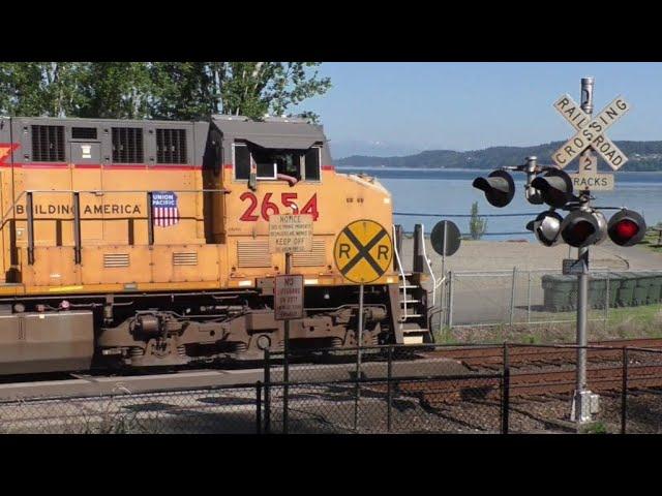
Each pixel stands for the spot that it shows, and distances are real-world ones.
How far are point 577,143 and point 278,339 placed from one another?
5.99 m

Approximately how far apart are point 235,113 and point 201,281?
819cm

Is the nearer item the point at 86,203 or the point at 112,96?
the point at 86,203

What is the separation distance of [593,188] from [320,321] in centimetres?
541

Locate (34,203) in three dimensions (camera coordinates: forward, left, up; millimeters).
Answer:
(13617, 4509, 685)

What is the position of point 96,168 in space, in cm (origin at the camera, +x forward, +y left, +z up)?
(1396, 365, 123)

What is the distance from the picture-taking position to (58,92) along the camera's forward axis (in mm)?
20594

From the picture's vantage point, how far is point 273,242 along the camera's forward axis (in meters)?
10.9

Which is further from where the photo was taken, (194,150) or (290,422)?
(194,150)

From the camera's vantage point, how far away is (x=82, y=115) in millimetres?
21453

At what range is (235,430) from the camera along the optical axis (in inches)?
416

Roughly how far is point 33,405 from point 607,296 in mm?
14785

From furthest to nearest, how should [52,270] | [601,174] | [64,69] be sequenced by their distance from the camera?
[64,69] > [52,270] > [601,174]

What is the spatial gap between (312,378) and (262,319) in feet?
4.60

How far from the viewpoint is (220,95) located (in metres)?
21.3

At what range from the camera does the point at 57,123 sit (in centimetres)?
1380

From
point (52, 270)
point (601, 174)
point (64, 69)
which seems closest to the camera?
point (601, 174)

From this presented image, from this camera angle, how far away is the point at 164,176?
14312mm

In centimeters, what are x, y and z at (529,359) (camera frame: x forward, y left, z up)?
(1597, -353, -198)

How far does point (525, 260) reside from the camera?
38406 mm

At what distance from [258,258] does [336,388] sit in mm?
2510

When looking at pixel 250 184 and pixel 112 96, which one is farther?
pixel 112 96

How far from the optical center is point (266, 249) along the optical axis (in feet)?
47.1
